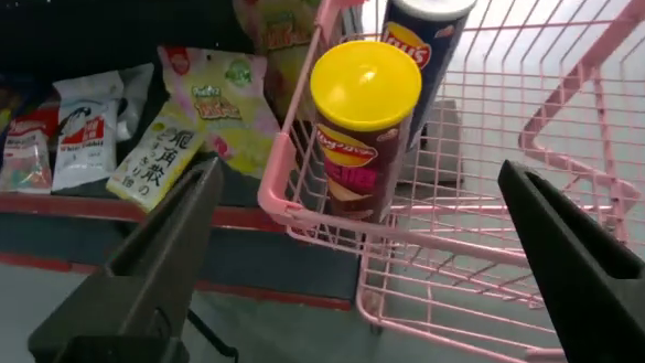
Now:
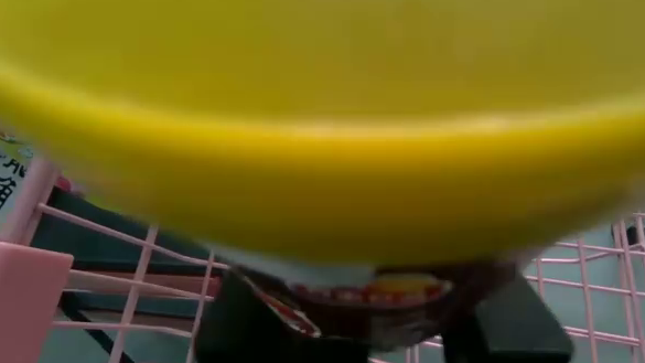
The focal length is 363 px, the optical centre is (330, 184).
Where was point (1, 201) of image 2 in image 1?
[168, 162]
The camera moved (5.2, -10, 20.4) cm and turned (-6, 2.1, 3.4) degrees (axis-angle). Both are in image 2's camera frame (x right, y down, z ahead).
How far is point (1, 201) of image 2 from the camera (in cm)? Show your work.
In image 1: (168, 162)
Lens distortion: small
Corrected for the turn = (168, 162) rotated by (6, -2.1, -3.4) degrees = (148, 133)
Shift in x = 148 - 1 = 147 px
Pixels from centre = 148 - 330 = -182 px
Depth = (focal length * move right - pixels from centre * move ahead) / shift = (363 * 5.2 - (-182) * 20.4) / 147 = (1887.6 - (-3712.8)) / 147 = 5600.4 / 147 = 38.1 cm
